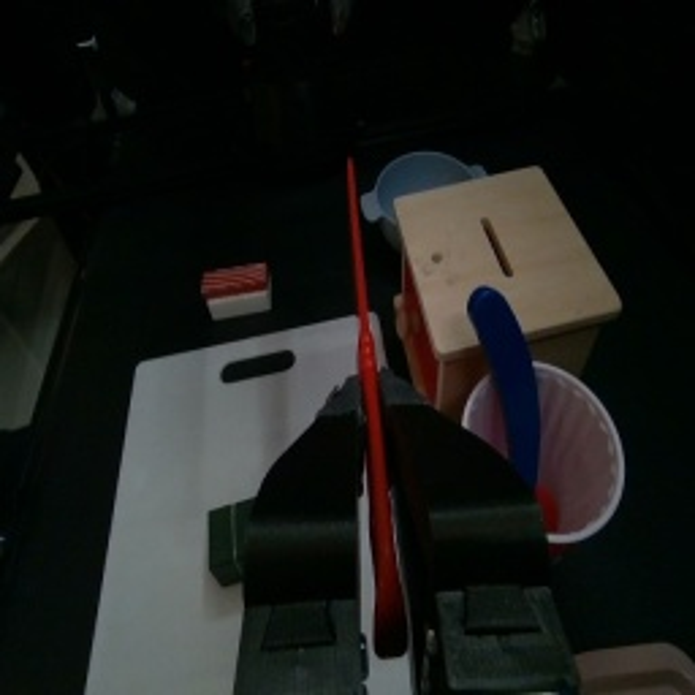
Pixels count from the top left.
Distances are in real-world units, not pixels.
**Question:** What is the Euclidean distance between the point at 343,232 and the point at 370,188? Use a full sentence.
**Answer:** The real-world distance between the point at 343,232 and the point at 370,188 is approximately 7.8 centimeters.

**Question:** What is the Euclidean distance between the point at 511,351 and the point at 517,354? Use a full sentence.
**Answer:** The real-world distance between the point at 511,351 and the point at 517,354 is approximately 0.4 centimeters.

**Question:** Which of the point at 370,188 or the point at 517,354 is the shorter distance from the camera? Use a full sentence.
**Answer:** When the point at 370,188 and the point at 517,354 are compared by distance to the camera, the closer is the point at 517,354.

